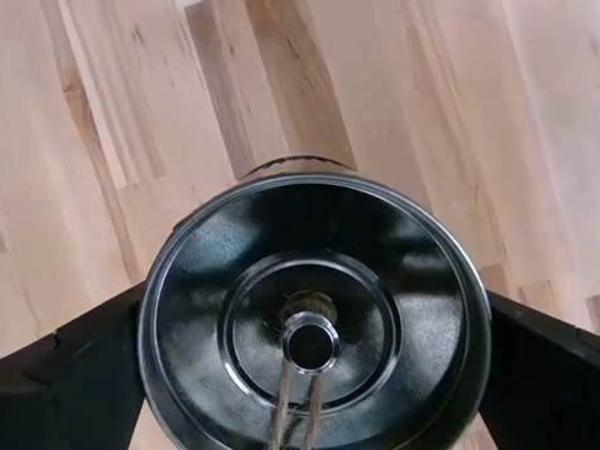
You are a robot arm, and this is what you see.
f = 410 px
| depth difference (the surface at <494, 281> farther than the surface at <388, 238>) | 23.2 cm |
| depth to the surface at <376, 229> | 8.4 cm |
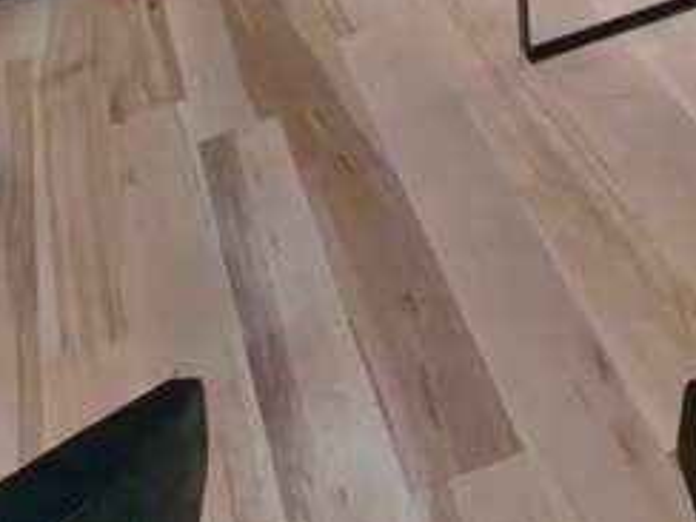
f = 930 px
| depth to the surface at <292, 278> | 41.3 cm |
